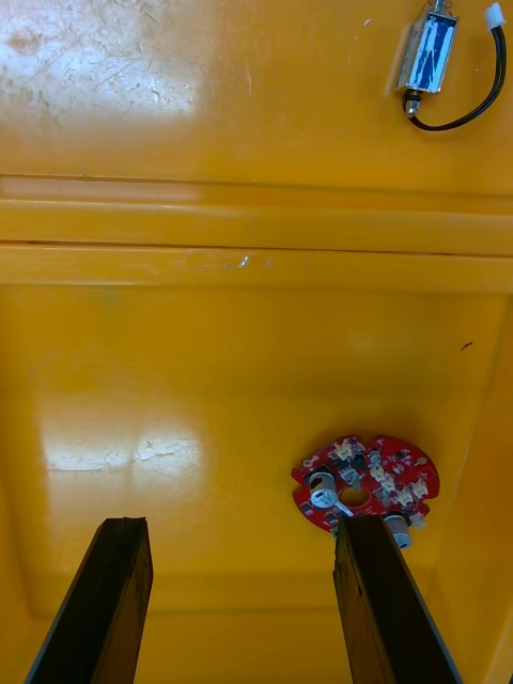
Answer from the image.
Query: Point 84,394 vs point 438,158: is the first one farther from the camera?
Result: Yep
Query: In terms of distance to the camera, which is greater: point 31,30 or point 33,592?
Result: Point 33,592
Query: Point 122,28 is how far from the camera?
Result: About 18.0 centimetres
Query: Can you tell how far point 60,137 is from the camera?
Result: About 19.4 centimetres
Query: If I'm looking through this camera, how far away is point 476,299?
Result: About 23.4 centimetres
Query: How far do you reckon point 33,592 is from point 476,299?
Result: About 35.6 centimetres
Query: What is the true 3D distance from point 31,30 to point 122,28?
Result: About 3.9 centimetres
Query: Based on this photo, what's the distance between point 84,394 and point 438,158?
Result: About 22.8 centimetres
